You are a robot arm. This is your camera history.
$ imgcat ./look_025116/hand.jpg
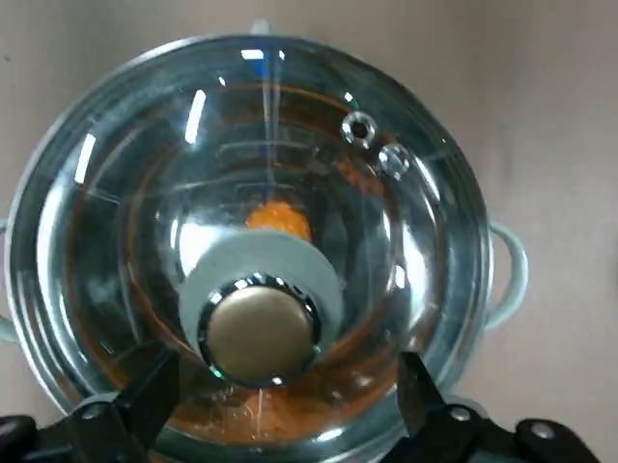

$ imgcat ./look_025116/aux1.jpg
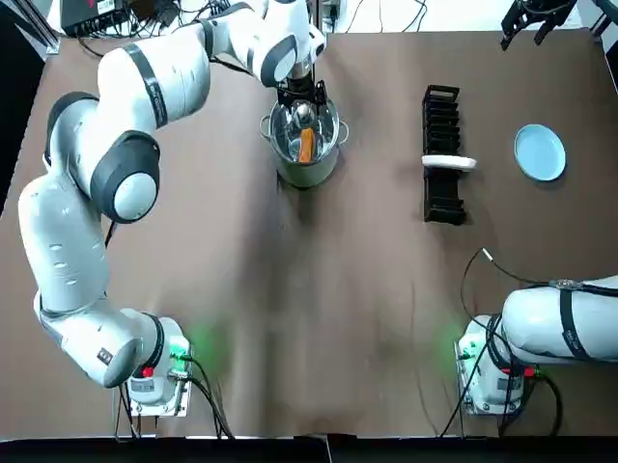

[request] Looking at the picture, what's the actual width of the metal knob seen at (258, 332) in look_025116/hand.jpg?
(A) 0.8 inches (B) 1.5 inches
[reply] B
